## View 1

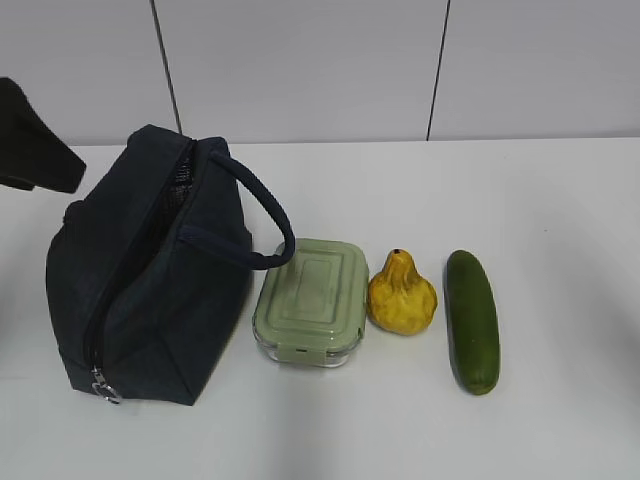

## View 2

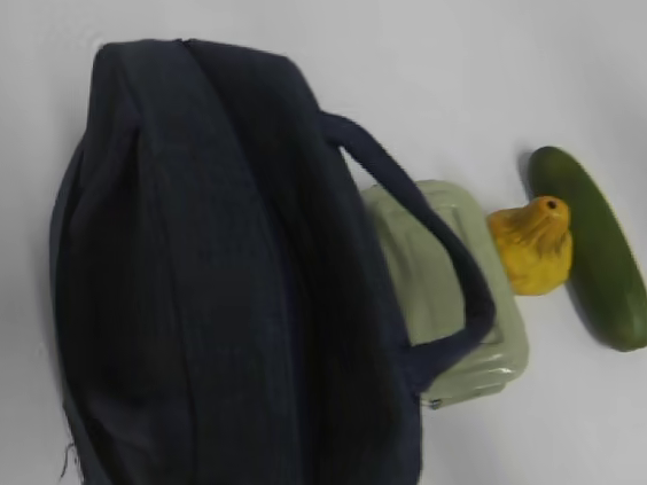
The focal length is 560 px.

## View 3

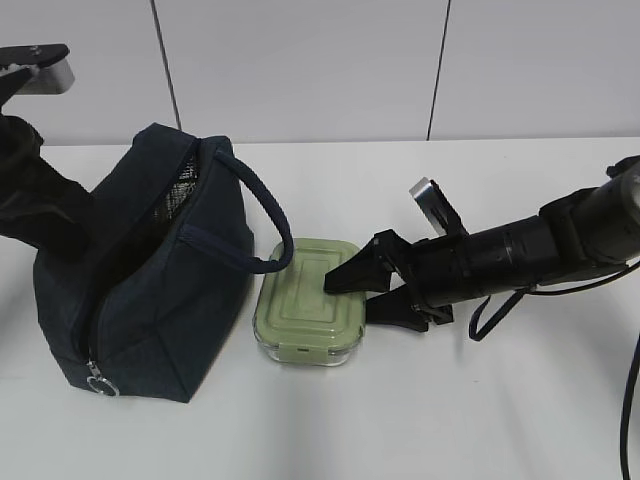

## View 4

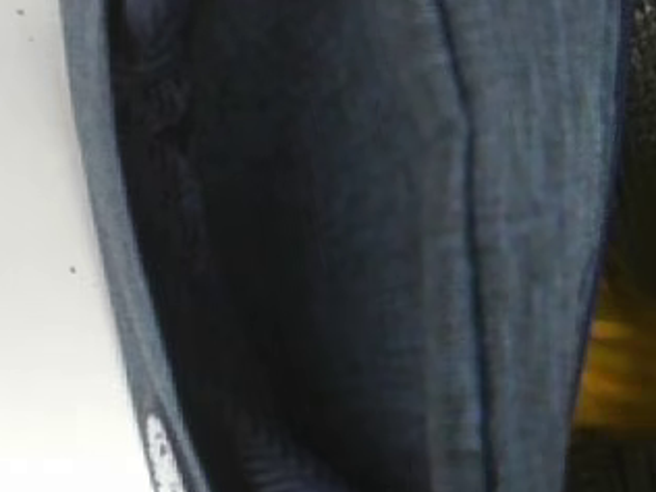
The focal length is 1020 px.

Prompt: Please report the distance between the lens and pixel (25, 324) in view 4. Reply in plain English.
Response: Pixel (25, 324) in view 4 lies at roughly 29.5 centimeters from the camera.

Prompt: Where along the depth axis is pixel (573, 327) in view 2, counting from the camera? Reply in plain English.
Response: Pixel (573, 327) in view 2 lies at roughly 45.7 centimeters from the camera.

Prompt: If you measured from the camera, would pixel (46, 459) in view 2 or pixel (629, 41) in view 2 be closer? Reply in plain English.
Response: Checking pixel (46, 459) in view 2 against pixel (629, 41) in view 2, the one with less depth is pixel (46, 459) in view 2.

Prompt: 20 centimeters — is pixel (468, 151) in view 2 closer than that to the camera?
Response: No

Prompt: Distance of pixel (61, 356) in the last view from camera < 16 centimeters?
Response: No

